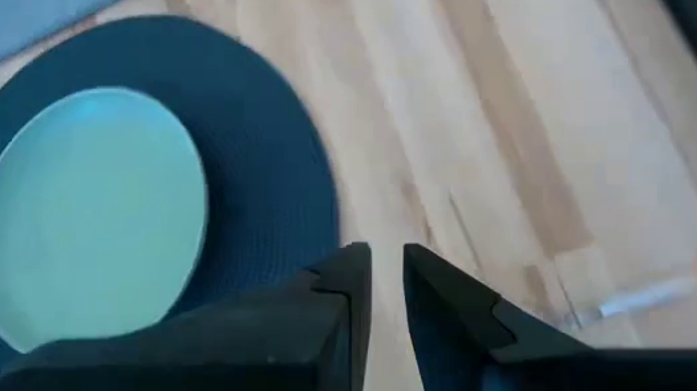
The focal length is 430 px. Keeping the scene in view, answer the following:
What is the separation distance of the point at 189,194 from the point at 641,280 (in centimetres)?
29.3

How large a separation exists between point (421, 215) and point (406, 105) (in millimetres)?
78

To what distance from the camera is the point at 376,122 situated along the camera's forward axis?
30.0 centimetres

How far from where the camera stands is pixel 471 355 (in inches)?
2.45

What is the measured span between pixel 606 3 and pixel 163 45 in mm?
332

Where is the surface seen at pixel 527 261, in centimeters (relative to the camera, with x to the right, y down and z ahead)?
(10.9, 4.0, 26.0)

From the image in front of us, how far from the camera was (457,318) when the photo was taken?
67 millimetres

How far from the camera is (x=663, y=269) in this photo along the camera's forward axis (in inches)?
9.52

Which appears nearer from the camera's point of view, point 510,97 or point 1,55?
point 510,97

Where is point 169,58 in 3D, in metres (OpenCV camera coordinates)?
(-0.147, -0.113, 0.351)

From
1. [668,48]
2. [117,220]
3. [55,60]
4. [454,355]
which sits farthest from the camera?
[55,60]

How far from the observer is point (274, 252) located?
0.977ft

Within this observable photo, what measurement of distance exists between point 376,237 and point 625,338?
0.15 metres

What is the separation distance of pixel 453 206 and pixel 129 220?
0.24 m

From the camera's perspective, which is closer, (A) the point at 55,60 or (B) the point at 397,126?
(B) the point at 397,126

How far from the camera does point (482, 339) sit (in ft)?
0.20

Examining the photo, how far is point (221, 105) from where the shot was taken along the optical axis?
1.084 feet

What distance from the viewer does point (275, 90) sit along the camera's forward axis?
322 millimetres

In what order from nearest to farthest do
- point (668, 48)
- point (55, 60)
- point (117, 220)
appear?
point (668, 48)
point (117, 220)
point (55, 60)

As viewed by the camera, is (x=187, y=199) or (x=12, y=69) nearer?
(x=187, y=199)

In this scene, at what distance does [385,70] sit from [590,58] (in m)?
0.13

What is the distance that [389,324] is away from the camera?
27.3cm

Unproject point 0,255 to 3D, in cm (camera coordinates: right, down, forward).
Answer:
(-26.6, 4.6, 32.7)
